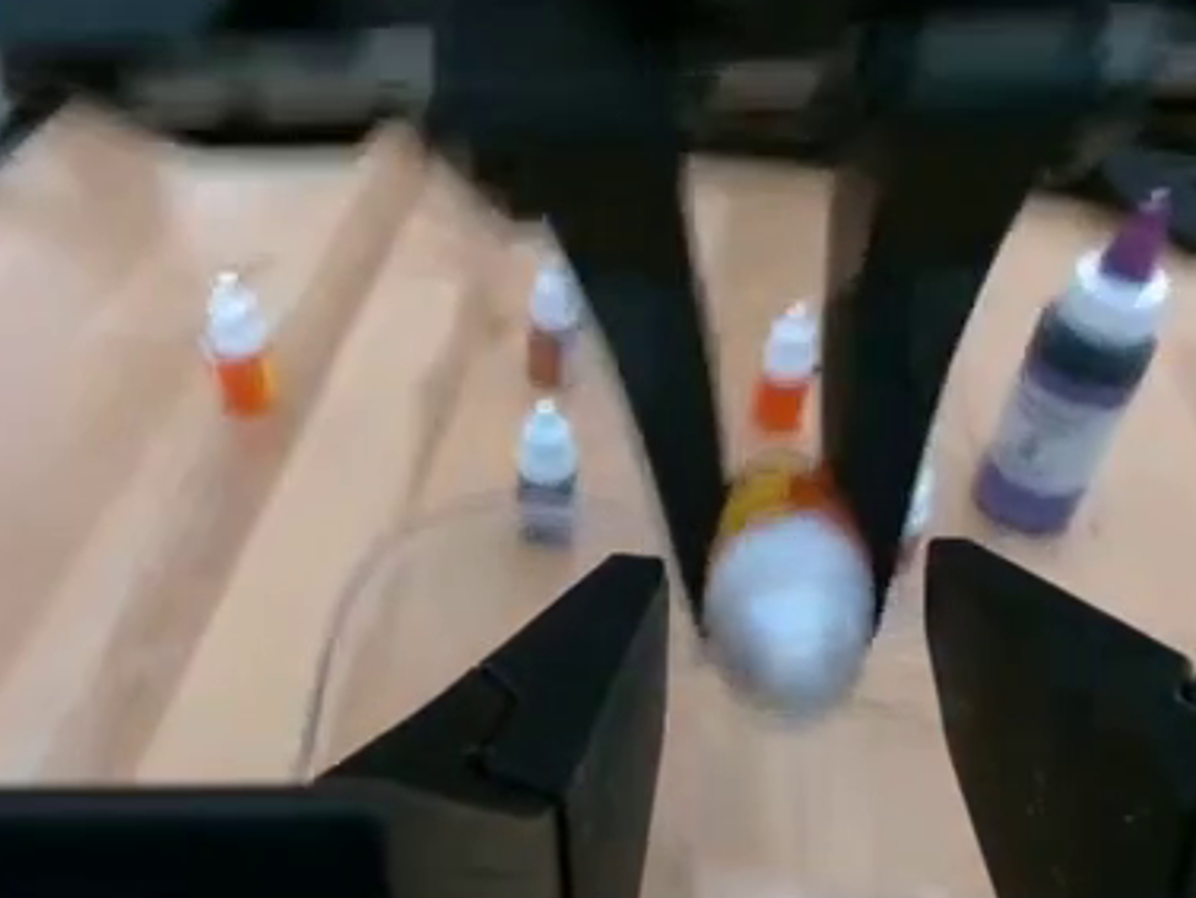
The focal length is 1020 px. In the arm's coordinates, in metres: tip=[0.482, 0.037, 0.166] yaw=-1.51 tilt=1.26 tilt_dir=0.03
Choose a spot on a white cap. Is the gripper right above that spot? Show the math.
White cap: pixel (785, 604)
Where the gripper would land: (792, 607)
Gap right in the image: about -0.001 m
Gap up in the image: about 0.000 m
Image right, in the arm's axes = (cos(yaw), sin(yaw)) = (cos(-1.51), sin(-1.51)) = (0.061, -0.998)
Image up, in the arm's axes = (-sin(yaw), cos(yaw)) = (0.998, 0.061)
Move = gap right * image right + gap up * image up = -0.001 * (0.061, -0.998) + 0.000 * (0.998, 0.061) = (0.000, 0.001) m
New position = tip + move = (0.482, 0.037) + (0.000, 0.001) = (0.482, 0.038) m
Distance to move = sqrt(0.000^2 + 0.001^2) = 0.001 m
Lined up (within 0.02 m)? 0.001 < 0.02, so yes
